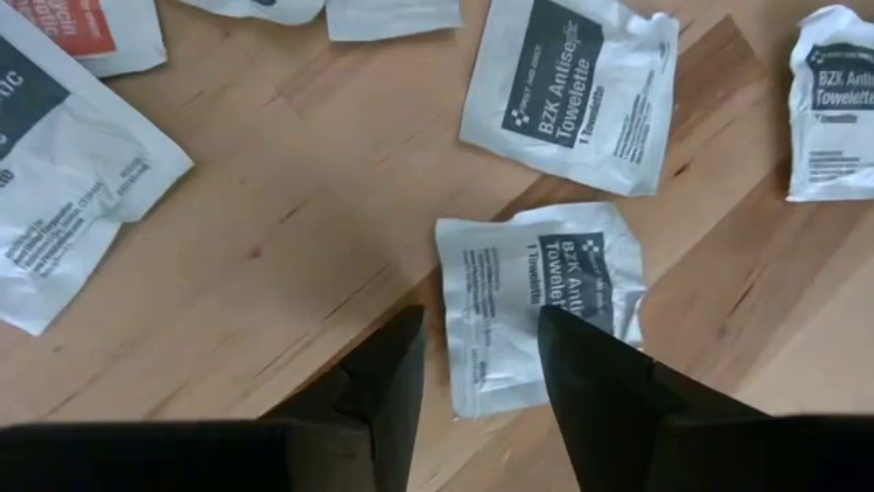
1. If I pad the canvas so the bigger white packet seen at (62, 192) ends up centred, which side needs no padding, left or right?
A. left B. right
B
2. If the bigger white packet seen at (62, 192) gets towed away from the middle of the image, which side goes first, right or left?
A. left B. right
A
3. With y growing downward, would a filter keeping objects whose y is greater than the y of the small white packet seen at (540, 294) keep the bigger white packet seen at (62, 192)?
A. yes B. no
B
